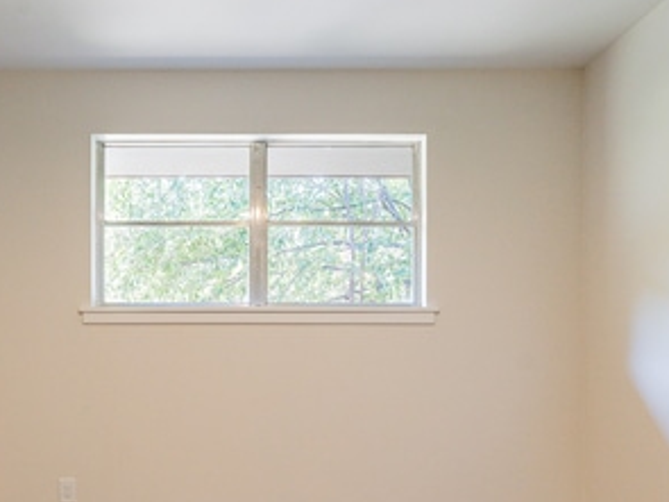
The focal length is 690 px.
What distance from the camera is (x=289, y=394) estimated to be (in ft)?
11.3

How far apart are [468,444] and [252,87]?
210 centimetres

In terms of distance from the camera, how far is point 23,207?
340 cm

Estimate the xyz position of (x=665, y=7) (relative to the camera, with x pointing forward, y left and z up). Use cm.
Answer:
(310, -132, 96)

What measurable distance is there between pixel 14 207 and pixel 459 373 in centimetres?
240

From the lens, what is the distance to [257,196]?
3643mm

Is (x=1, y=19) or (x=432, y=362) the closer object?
(x=1, y=19)

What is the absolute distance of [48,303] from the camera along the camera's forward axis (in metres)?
3.36

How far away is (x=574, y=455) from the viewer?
3571 mm

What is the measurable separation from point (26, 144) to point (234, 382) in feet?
5.28

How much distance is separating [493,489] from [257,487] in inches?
46.6

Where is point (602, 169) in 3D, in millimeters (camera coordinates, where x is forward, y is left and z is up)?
(3563, -1265, 375)

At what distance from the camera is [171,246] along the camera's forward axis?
3578 millimetres

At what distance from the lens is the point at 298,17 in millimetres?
3064

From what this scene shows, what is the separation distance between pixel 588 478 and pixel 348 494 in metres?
1.19

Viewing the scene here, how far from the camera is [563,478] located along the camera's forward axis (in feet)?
11.6

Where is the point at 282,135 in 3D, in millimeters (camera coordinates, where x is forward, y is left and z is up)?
(3614, 282, 579)

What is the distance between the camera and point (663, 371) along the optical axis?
2.97 meters

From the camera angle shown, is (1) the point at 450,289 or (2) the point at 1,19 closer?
(2) the point at 1,19

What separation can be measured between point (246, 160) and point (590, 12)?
170cm
